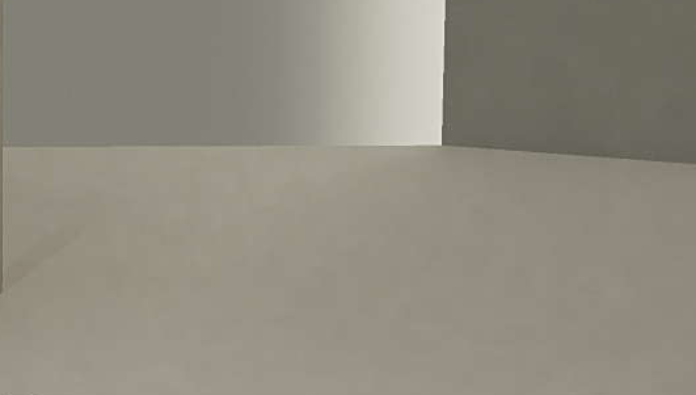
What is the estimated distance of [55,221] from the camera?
266.3 cm

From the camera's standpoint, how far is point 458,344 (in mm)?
1485

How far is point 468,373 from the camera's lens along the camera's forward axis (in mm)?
1338

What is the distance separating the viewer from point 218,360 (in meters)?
1.372

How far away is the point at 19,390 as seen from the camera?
47.98 inches

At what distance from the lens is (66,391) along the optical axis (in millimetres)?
1218

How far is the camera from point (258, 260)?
2141mm
